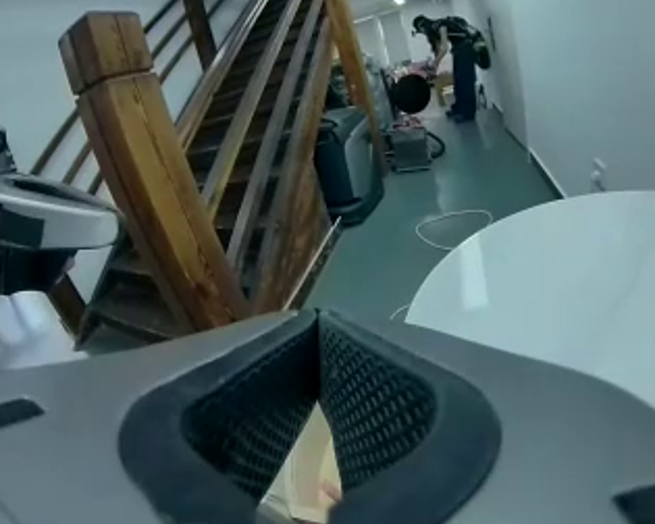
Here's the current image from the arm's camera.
Q: Depth to point (x=287, y=159), please.
1. 2.57 m
2. 0.87 m
3. 1.50 m
A: 3.
Q: closer to camera: point (x=423, y=200) or point (x=134, y=175)?
1. point (x=134, y=175)
2. point (x=423, y=200)
A: 1.
Q: Which of these is closer to the viewer: point (x=549, y=48) or point (x=608, y=82)?
1. point (x=608, y=82)
2. point (x=549, y=48)
A: 1.
Q: Tell me if point (x=250, y=252) is nearer to the camera than 3 m.
1. Yes
2. No
A: 1.
Q: Depth reading at point (x=383, y=244)?
1. 1.83 m
2. 0.87 m
3. 1.26 m
A: 1.
Q: Q: distance between point (x=423, y=200) and point (x=134, y=175)?
1. 1.86 m
2. 3.41 m
A: 1.
